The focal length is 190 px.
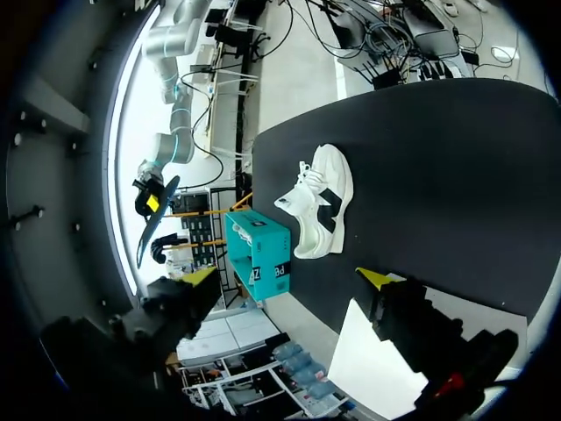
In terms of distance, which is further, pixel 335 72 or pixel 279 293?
pixel 335 72

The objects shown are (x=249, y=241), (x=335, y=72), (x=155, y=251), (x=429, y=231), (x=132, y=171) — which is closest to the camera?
(x=429, y=231)

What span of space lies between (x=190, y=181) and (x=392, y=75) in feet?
10.587

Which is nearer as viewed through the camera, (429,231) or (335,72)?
(429,231)

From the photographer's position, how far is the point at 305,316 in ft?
6.614

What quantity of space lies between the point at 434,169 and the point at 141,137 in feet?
12.039

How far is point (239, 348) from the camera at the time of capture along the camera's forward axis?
226.6cm

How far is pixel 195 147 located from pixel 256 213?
106.24 inches

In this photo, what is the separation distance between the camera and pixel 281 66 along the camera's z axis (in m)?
1.980

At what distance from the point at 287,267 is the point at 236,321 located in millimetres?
3035

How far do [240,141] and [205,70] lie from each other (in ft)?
5.327

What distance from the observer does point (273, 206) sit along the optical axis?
2.592 ft

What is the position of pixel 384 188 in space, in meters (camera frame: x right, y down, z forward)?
(0.209, -0.038, 0.347)

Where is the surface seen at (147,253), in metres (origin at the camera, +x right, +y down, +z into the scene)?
(-2.638, 0.902, 2.750)

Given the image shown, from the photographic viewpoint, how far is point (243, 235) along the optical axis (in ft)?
2.767

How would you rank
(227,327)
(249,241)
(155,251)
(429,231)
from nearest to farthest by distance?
(429,231)
(249,241)
(155,251)
(227,327)

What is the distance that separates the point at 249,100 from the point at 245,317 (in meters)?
4.095

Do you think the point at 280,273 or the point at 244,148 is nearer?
the point at 280,273

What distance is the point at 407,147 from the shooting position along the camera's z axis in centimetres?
28.7

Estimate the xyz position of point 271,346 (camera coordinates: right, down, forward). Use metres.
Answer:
(-0.217, 2.243, 2.336)

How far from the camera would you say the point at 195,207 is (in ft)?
8.988

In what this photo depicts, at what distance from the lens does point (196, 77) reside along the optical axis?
2.597 meters

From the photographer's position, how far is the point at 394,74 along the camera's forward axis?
728mm
